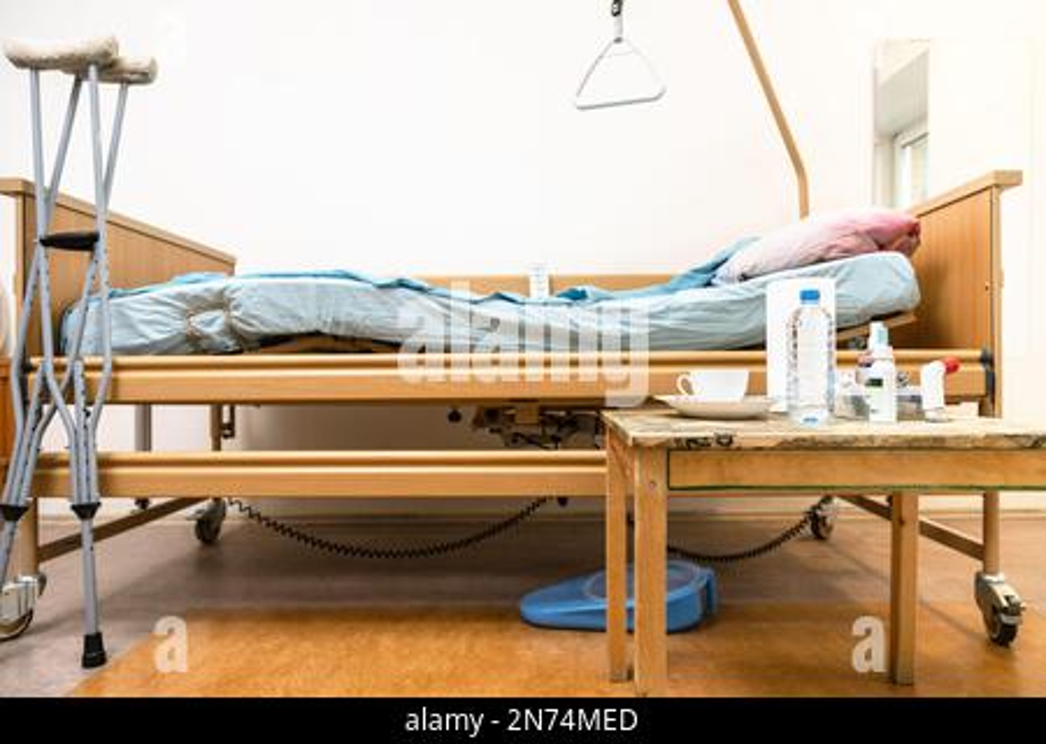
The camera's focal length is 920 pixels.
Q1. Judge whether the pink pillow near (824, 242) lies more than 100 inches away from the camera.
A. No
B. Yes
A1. A. No

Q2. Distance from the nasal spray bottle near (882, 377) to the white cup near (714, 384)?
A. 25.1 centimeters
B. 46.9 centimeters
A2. A. 25.1 centimeters

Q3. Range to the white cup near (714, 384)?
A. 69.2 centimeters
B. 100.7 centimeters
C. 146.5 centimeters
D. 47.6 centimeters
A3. C. 146.5 centimeters

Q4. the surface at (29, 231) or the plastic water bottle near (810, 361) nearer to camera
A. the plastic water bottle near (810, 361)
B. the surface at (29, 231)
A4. A. the plastic water bottle near (810, 361)

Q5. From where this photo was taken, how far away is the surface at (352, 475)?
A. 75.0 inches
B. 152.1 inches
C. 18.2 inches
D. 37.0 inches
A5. A. 75.0 inches

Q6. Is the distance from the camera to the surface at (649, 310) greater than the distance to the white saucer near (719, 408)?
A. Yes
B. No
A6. A. Yes

